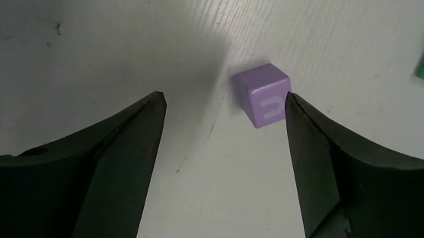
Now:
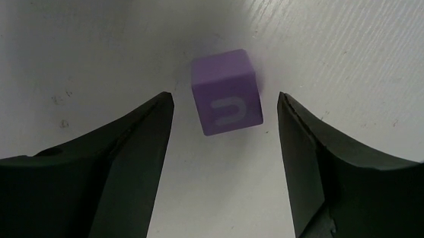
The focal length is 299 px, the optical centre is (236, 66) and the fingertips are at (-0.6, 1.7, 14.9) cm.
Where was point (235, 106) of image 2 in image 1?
[276, 103]
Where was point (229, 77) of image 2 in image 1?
[272, 82]
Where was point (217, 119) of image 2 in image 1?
[264, 113]
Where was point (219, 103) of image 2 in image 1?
[266, 101]
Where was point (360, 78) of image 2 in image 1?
[353, 77]
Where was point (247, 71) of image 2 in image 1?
[284, 77]
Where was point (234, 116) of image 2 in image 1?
[275, 111]
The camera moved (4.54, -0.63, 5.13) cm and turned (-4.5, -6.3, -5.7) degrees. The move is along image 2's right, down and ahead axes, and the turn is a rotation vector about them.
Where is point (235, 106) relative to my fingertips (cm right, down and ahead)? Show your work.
In image 1: (276, 103)
Lens distortion: small
With the camera's turn undone = (276, 103) rotated by (4.5, 6.3, 5.7) degrees = (307, 85)
Shift in x = 307 − 235 = 72 px
Pixels from centre = 307 − 236 = 71 px
Depth = (focal length × move right − pixels from centre × move ahead) ÷ shift = (299 × 4.54 − 71 × 5.13) ÷ 72 = (1357.46 − 364.23) ÷ 72 = 993.23 ÷ 72 = 13.8 cm
Right of the camera = (x − centre x) × depth ÷ focal length = (235 − 236) × 13.8 ÷ 299 = 0.0 cm
Down from the camera = (y − centre y) × depth ÷ focal length = (106 − 66) × 13.8 ÷ 299 = 1.8 cm
Offset = (right, down, depth) − fingertips = (0.0, 1.8, 13.8) − (-0.6, 1.7, 14.9) = (0.6, 0.1, -1.1) cm
Between the fingers? yes
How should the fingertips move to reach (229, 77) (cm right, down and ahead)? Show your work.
In image 1: (272, 82)
Lens distortion: small
With the camera's turn undone = (272, 82) rotated by (4.5, 6.3, 5.7) degrees = (305, 64)
Shift in x = 305 − 229 = 76 px
Pixels from centre = 305 − 236 = 69 px
Depth = (focal length × move right − pixels from centre × move ahead) ÷ shift = (299 × 4.54 − 69 × 5.13) ÷ 76 = (1357.46 − 353.97) ÷ 76 = 1003.49 ÷ 76 = 13.2 cm
Right of the camera = (x − centre x) × depth ÷ focal length = (229 − 236) × 13.2 ÷ 299 = -0.3 cm
Down from the camera = (y − centre y) × depth ÷ focal length = (77 − 66) × 13.2 ÷ 299 = 0.5 cm
Offset = (right, down, depth) − fingertips = (-0.3, 0.5, 13.2) − (-0.6, 1.7, 14.9) = (0.3, -1.2, -1.7) cm
Between the fingers? no
